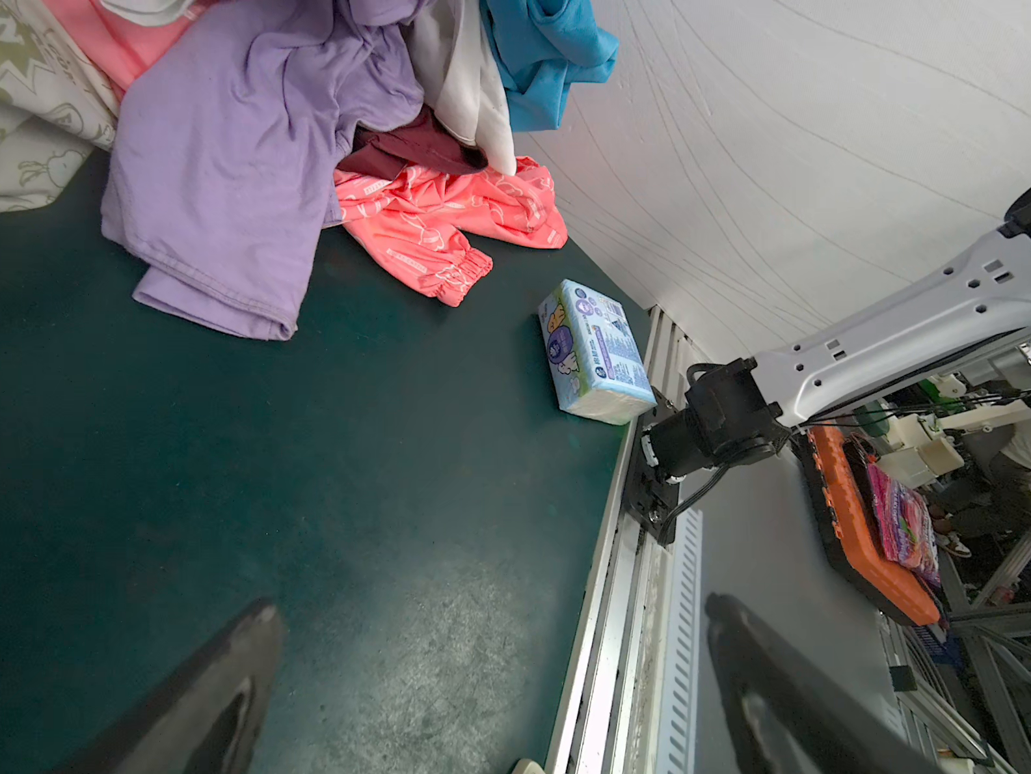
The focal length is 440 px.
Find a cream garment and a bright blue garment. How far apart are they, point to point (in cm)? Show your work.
Cream garment: pixel (446, 41), depth ≈ 33.0 cm
Bright blue garment: pixel (550, 44), depth ≈ 31.7 cm
Offset in the image plane ≈ 7.8 cm
Depth offset = 33.0 - 31.7 = 1.3 cm
Straight-line distance = √(offset in the image plane² + depth offset²) = √(7.8² + 1.3²) = 7.9 cm
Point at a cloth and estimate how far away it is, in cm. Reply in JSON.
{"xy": [407, 215], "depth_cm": 43.0}
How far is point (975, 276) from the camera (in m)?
0.326
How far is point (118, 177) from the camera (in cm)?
27.0
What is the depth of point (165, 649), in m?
0.215
